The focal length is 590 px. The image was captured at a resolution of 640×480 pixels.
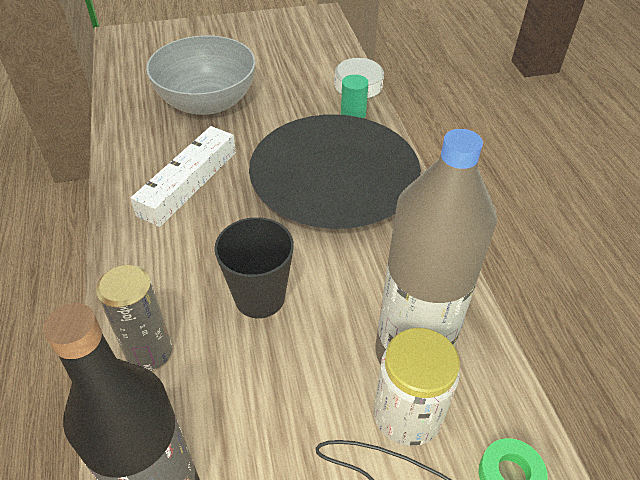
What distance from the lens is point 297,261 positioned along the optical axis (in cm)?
78.4

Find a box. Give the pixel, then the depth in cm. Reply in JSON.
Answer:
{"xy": [183, 176], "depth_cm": 83.7}

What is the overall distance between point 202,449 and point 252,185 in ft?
1.24

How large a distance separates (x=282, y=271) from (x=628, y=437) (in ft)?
3.85

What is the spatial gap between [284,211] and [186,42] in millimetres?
409

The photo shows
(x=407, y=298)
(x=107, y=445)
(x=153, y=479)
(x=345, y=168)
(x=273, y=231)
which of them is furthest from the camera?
(x=345, y=168)

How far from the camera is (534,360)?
1555mm

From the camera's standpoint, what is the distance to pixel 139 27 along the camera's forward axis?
1184 millimetres

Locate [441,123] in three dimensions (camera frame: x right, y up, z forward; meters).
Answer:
(0.457, 0.438, 2.227)

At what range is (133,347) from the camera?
0.63 m

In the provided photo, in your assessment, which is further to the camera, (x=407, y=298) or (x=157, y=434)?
(x=407, y=298)

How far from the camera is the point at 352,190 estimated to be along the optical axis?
34.25 inches

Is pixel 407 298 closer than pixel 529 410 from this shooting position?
Yes

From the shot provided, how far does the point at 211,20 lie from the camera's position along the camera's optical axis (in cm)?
120.6

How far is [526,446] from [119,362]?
16.34 inches

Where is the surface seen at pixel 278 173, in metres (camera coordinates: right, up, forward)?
(-0.062, 0.100, 0.888)

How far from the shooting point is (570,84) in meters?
2.41

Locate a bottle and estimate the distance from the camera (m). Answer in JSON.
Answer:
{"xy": [115, 406], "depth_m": 0.405}

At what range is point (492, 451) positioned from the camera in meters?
0.60
